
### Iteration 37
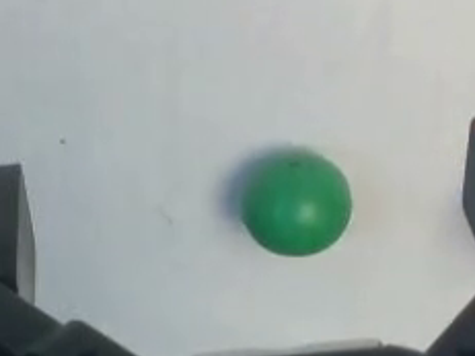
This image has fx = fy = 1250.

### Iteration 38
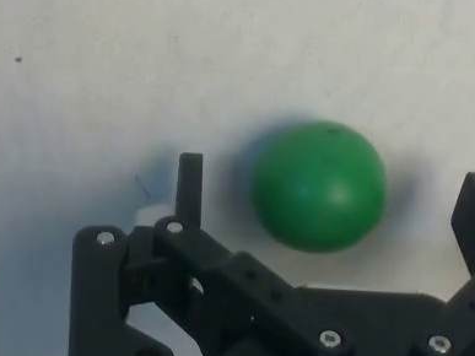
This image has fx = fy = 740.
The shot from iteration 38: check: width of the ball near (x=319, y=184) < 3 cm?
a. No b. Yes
a.
